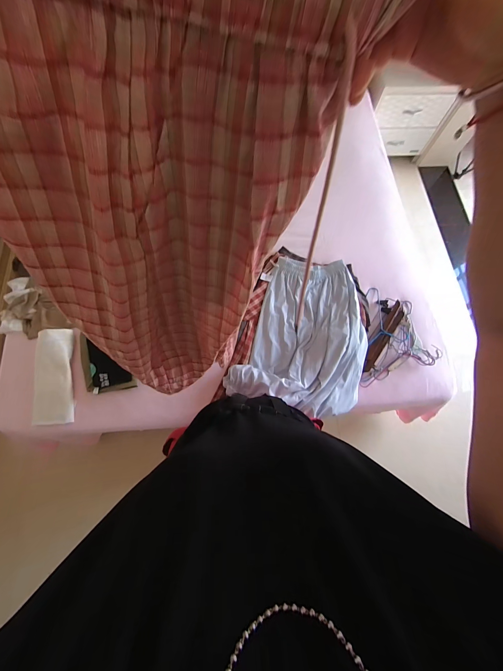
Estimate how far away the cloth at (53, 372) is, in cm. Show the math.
Edges: (53, 329), (53, 425)
True size ≈ 34.9 cm
Size in the image = 425 - 329 = 96 px
Focal length ≈ 260 px
Distance from the camera = focal length × true size / size in the image = 260 × 34.9 / 96 = 94.5 cm
